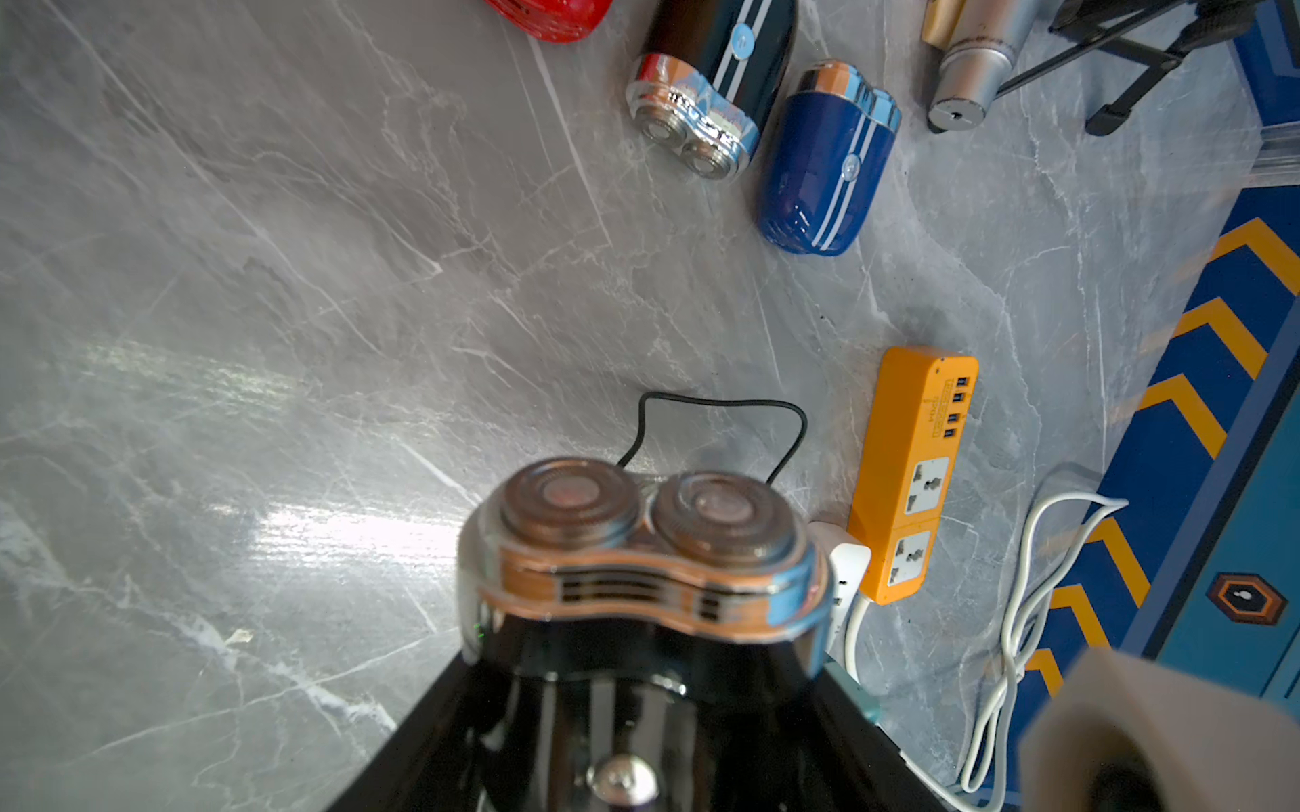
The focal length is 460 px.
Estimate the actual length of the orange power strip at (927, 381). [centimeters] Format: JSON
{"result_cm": 15.8}

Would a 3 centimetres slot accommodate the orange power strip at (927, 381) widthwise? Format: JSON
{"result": false}

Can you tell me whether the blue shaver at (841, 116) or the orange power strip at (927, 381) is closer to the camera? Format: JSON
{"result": "blue shaver"}

